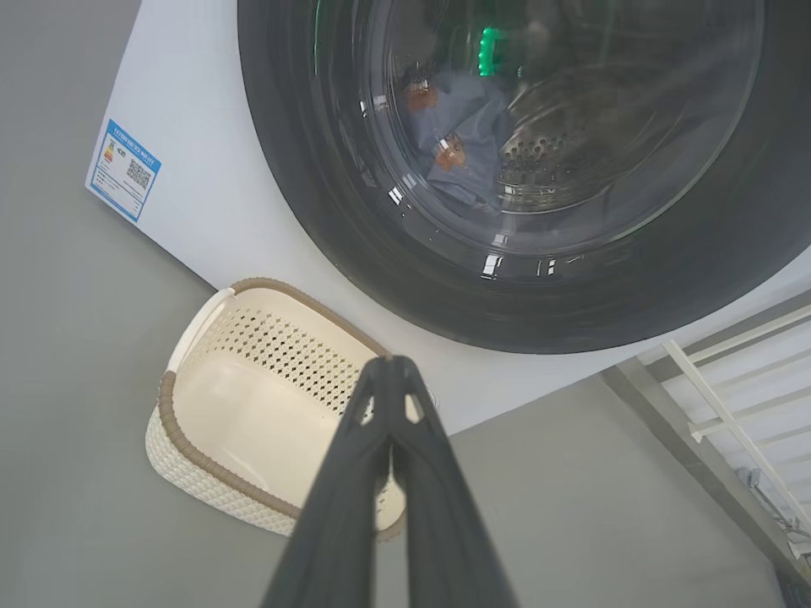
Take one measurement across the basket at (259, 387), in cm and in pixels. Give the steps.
Physical span ≈ 23.0 cm
Edge pixels: (201, 500), (308, 296)
Apparent span = √((308 − 201)² + (500 − 296)²) = 230 px
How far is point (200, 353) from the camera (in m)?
0.469
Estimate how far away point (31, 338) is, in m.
0.393
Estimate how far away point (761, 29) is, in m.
0.256
